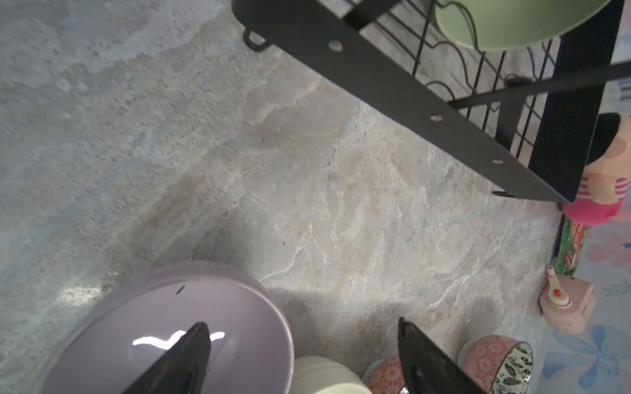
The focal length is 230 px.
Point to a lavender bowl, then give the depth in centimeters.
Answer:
[151,347], 15.2 centimeters

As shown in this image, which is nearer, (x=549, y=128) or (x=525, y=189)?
(x=525, y=189)

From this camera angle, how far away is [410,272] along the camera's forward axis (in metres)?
0.276

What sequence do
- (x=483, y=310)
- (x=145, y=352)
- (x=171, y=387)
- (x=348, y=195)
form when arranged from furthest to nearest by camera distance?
(x=483, y=310) > (x=348, y=195) > (x=145, y=352) > (x=171, y=387)

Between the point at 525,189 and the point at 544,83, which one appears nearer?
the point at 544,83

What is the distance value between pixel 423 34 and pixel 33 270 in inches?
13.63

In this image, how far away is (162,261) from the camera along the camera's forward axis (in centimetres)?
15.2

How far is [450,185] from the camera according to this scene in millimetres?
292

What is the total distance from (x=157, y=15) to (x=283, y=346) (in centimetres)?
20.1

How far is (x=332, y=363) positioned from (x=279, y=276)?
7.9 cm

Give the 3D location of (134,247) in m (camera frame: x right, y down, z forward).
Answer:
(-0.117, 0.030, 0.144)

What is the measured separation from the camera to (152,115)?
5.53 inches

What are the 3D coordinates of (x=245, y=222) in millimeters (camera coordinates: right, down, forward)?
(-54, 19, 176)

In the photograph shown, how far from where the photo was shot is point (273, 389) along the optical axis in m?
0.141

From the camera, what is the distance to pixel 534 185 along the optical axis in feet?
0.823

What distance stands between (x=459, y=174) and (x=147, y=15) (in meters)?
0.333

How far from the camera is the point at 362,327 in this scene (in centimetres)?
24.9

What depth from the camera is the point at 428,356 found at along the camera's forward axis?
0.076 m

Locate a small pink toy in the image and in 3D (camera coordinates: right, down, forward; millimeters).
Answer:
[567, 305], at (456, 184, 436)
